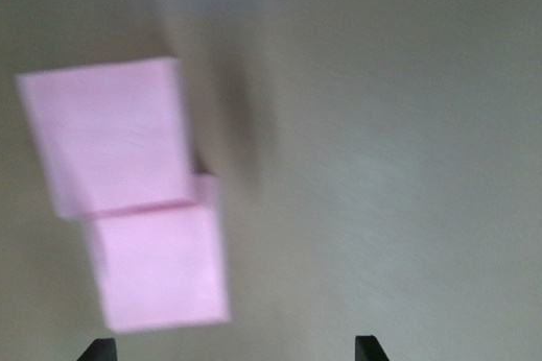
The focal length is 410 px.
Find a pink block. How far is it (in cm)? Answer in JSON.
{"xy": [109, 126], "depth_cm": 17.0}
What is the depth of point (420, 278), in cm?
26.6
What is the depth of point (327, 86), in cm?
22.5
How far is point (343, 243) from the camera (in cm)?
25.7
